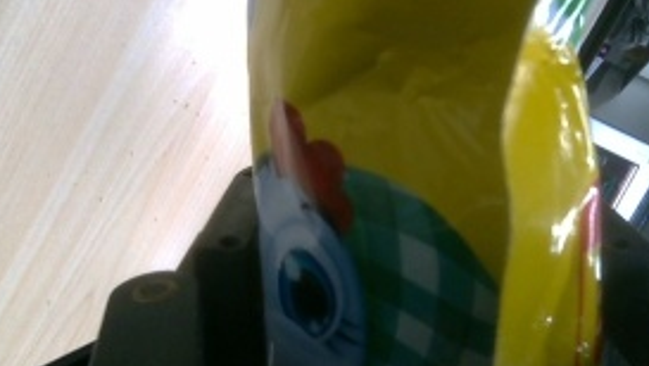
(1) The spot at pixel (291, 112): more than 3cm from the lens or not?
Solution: Yes
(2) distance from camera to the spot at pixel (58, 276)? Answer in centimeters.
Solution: 27cm or so.
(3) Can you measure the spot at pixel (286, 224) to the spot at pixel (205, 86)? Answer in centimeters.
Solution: Somewhere around 24cm.
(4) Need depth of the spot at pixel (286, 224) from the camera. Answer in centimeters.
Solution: Approximately 7cm.
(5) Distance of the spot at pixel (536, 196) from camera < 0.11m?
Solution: Yes
